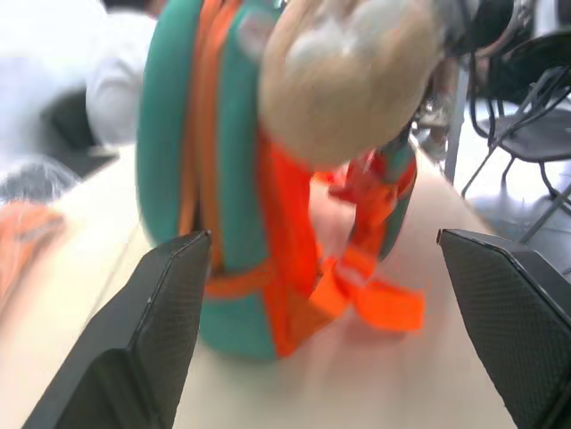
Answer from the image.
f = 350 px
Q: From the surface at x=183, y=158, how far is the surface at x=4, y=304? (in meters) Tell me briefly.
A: Approximately 0.310 meters.
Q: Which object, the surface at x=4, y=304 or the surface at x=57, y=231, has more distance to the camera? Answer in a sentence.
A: The surface at x=57, y=231 is farther.
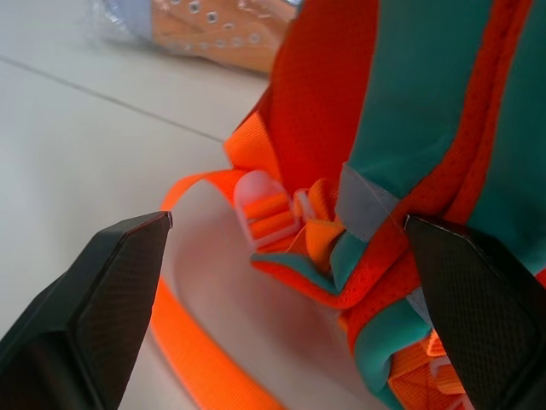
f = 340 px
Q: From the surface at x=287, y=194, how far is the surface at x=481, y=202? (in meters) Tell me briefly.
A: Approximately 0.101 meters.
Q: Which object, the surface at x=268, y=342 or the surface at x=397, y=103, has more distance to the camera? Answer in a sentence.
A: The surface at x=268, y=342 is farther.
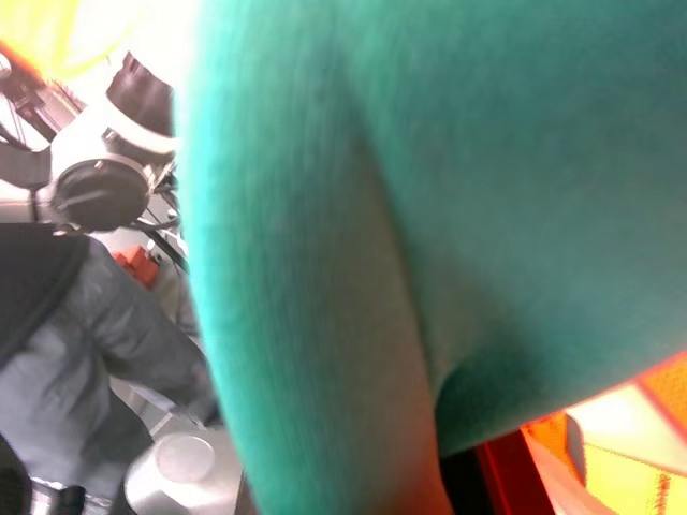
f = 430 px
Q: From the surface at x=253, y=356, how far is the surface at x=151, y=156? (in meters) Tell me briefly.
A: Approximately 0.273 meters.
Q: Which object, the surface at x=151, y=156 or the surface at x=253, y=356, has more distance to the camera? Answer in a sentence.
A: The surface at x=151, y=156 is farther.
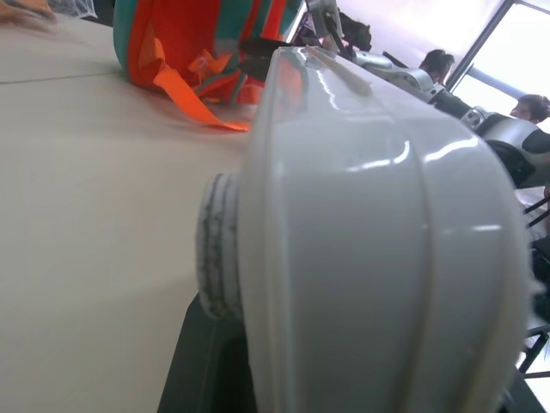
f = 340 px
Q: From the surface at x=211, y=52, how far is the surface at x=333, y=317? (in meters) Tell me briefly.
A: Approximately 0.405 meters.
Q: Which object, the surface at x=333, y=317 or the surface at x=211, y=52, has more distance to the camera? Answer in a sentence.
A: The surface at x=211, y=52 is farther.
